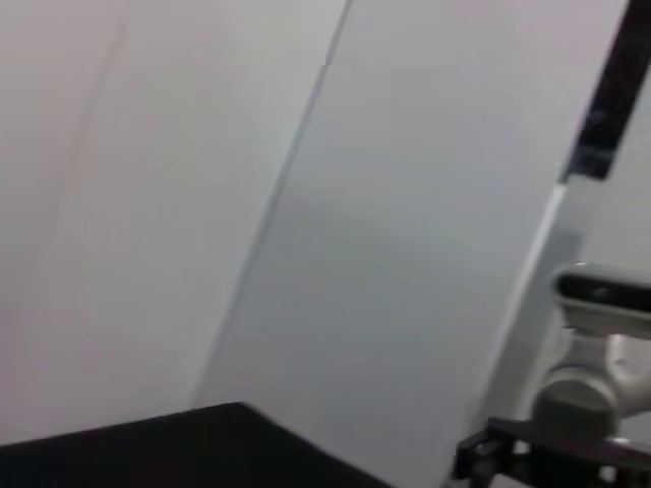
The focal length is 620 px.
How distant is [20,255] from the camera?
2.022 ft

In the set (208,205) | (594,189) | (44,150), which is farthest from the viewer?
(594,189)

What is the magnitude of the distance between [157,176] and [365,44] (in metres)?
0.418

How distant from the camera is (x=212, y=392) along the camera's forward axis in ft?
3.173

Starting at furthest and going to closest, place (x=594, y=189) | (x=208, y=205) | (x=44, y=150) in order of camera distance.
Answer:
(x=594, y=189) → (x=208, y=205) → (x=44, y=150)

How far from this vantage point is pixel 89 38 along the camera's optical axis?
58.8 cm

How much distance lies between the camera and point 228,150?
2.715ft

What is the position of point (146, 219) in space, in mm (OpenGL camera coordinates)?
(-206, 33, -743)

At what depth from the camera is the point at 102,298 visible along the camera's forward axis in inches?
28.31

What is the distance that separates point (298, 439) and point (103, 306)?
0.347m

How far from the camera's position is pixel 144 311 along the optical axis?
0.789 meters

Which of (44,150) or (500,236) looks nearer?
(44,150)

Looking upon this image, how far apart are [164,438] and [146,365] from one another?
111mm

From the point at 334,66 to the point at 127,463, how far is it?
2.077 feet

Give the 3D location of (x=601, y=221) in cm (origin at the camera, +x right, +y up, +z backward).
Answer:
(58.0, 5.3, -128.3)

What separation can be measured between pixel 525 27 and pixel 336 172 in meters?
0.340

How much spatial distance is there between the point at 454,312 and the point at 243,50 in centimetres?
45.9

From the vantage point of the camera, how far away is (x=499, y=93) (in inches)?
35.31

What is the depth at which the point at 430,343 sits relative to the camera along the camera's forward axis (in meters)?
0.890

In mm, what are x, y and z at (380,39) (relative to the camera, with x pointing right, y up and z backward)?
(95, 320, -957)

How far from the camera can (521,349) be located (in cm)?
138.6

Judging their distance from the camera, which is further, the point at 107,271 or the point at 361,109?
the point at 361,109
